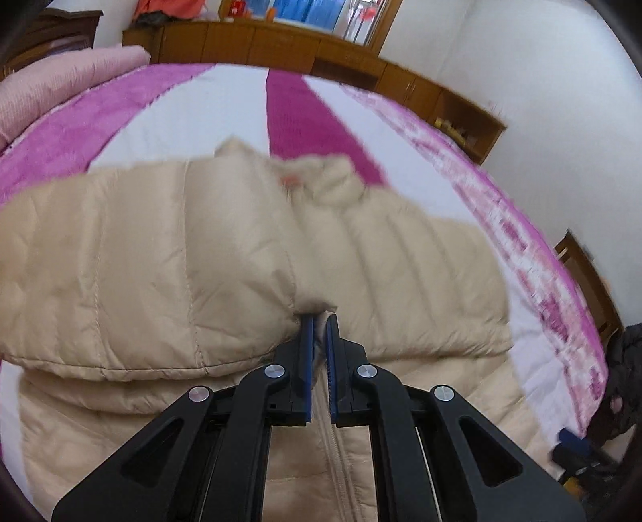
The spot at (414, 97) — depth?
1.670 m
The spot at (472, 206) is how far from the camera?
0.446 m
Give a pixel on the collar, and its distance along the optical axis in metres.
(321, 177), 0.271 m
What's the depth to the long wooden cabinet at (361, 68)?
1.594 m
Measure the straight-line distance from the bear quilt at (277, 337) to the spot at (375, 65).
I can't tell, because I don't see any bear quilt.
